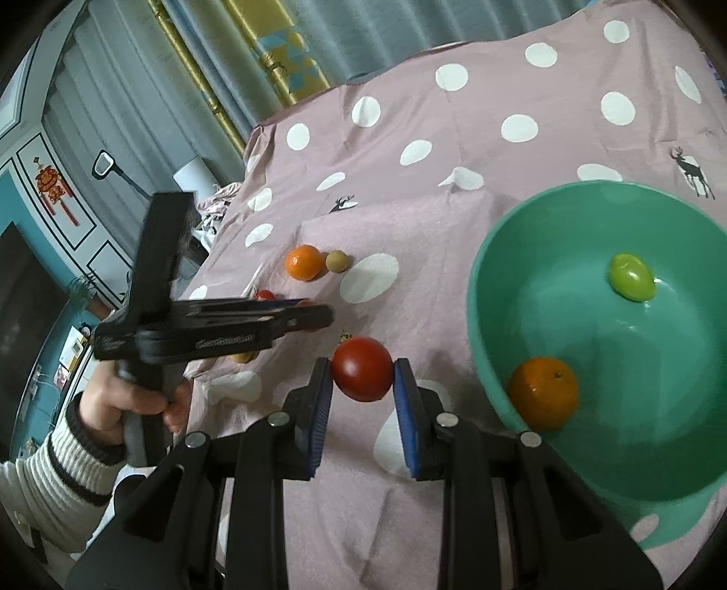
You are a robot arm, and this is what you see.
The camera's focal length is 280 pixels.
the red tomato near (362, 367) distance from viewpoint (millimeters) ... 109
the red tomato near (362, 367) est. width (millimeters) ... 26
3D dist the small orange fruit near (544, 385) to the red tomato near (362, 367) (millimeters) ... 92
the small orange fruit near (544, 385) z-depth (millimeters) ... 113
